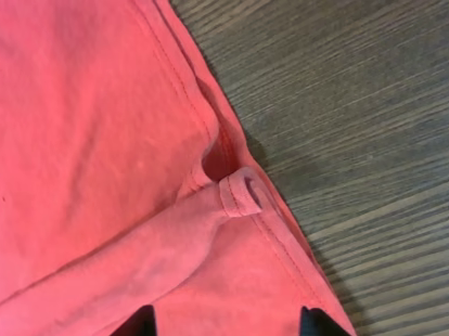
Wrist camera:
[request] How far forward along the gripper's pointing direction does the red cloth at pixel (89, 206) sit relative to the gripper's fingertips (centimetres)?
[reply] 13.5 cm
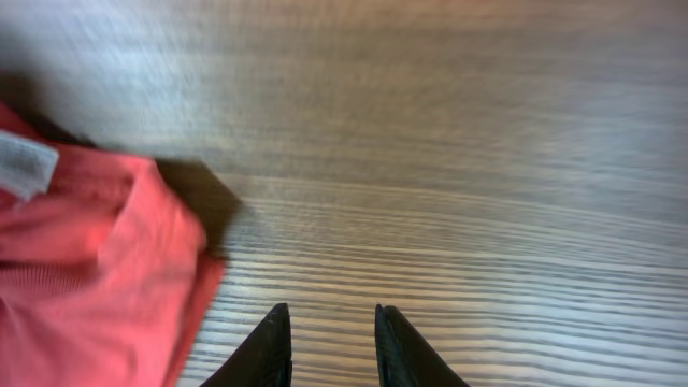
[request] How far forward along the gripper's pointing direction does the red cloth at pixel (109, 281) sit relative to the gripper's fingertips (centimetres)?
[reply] 8.5 cm
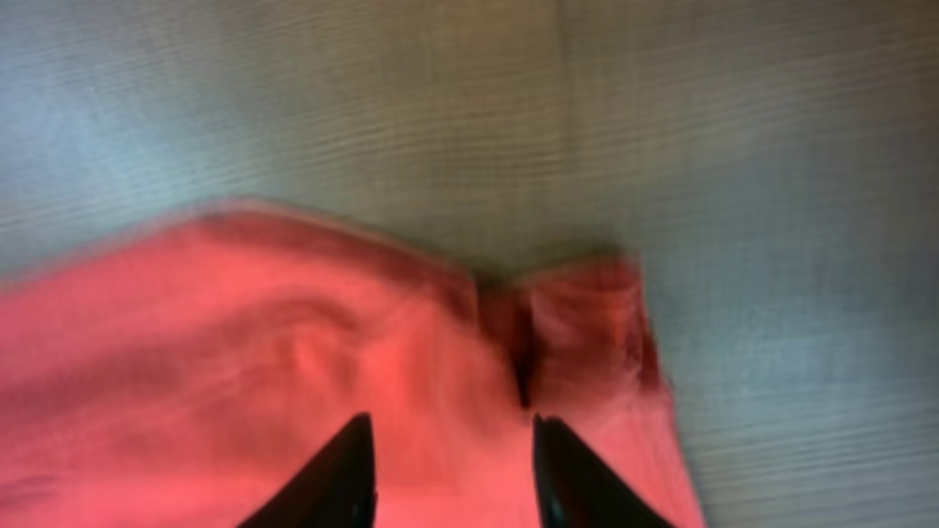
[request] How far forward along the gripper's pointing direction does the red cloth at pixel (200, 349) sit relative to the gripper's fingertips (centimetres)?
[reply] 9.1 cm
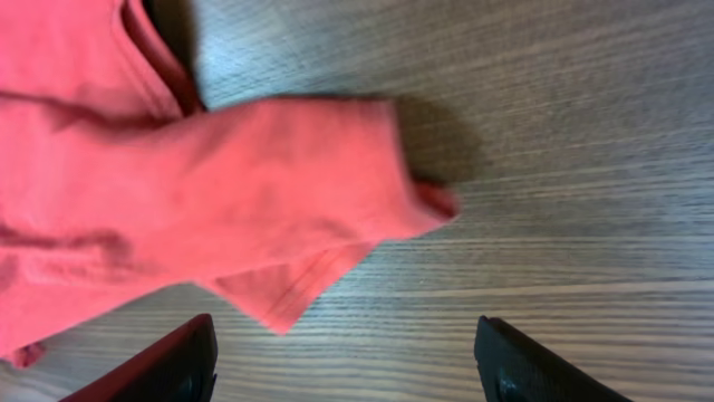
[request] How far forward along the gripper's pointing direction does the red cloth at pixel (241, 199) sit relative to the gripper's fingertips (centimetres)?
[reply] 7.6 cm
